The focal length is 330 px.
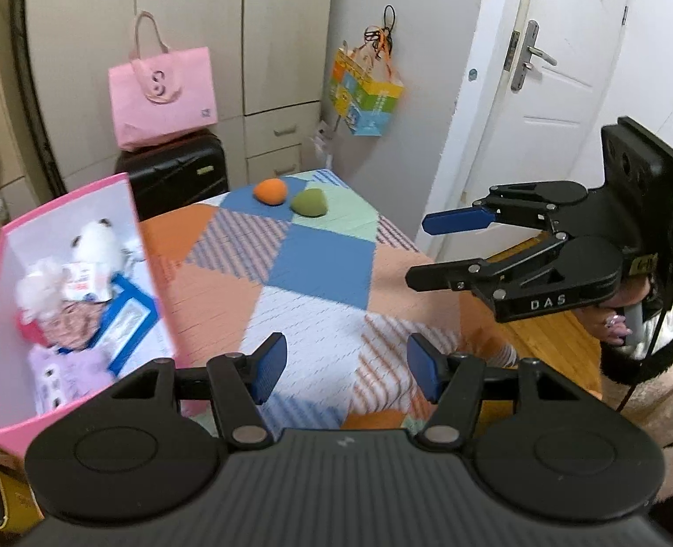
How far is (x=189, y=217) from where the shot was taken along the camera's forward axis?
0.457m

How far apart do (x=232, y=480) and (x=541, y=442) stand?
0.196ft

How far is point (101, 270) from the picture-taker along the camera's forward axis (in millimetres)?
285

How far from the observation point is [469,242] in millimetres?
1208

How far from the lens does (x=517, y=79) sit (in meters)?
0.680

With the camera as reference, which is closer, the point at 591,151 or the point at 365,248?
the point at 365,248

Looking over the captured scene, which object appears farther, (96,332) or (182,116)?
(182,116)

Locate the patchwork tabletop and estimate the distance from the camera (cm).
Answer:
[314, 273], 40.9 cm

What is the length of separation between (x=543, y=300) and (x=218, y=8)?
1128 millimetres

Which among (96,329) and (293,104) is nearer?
(96,329)

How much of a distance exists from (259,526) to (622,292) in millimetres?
233

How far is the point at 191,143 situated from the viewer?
0.862 m

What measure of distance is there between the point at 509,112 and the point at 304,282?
2.678 feet

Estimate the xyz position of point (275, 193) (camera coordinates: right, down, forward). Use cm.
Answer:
(-9.1, -12.0, 47.6)

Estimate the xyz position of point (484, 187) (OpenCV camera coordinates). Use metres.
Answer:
(0.490, -0.285, 0.985)

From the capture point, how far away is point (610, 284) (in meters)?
0.130

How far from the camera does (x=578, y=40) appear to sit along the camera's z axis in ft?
2.101

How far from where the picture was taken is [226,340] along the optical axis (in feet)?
1.090
